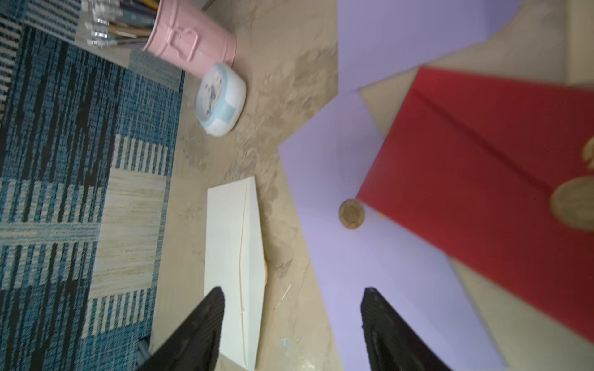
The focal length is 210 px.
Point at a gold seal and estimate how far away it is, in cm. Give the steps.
Location: (351, 214)
Edge pixels: (338, 214), (364, 214)
Span in the image = 364 − 338 = 26 px
Actual span ≈ 2.3 cm
Depth = focal length × actual span ÷ span in the image = 210 × 2.3 ÷ 26 = 18.6 cm
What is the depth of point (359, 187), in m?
0.19
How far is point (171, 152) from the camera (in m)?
0.54
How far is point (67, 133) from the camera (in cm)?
39.9
